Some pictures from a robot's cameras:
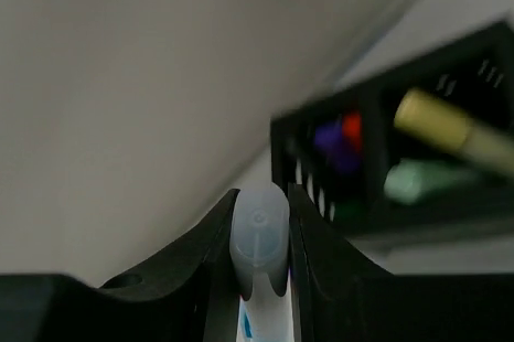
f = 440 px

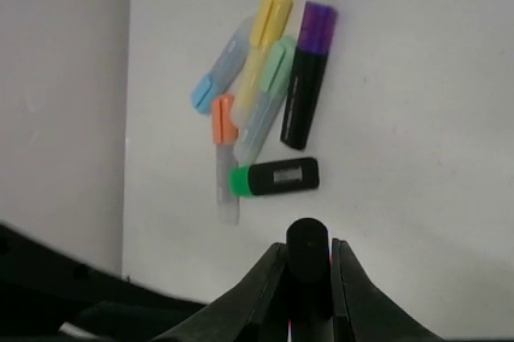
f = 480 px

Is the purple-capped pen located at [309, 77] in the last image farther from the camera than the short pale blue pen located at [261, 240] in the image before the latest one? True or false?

true

